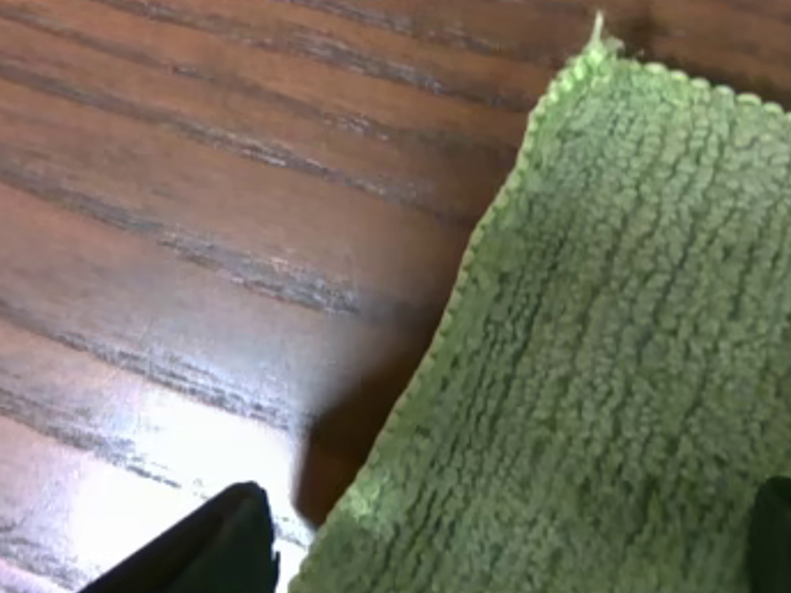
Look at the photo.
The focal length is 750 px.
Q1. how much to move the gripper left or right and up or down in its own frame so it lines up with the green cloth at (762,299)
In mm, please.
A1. Move the gripper 33 mm to the right and 27 mm up.

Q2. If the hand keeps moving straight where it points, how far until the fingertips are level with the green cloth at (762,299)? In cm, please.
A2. About 1.3 cm, forward only.

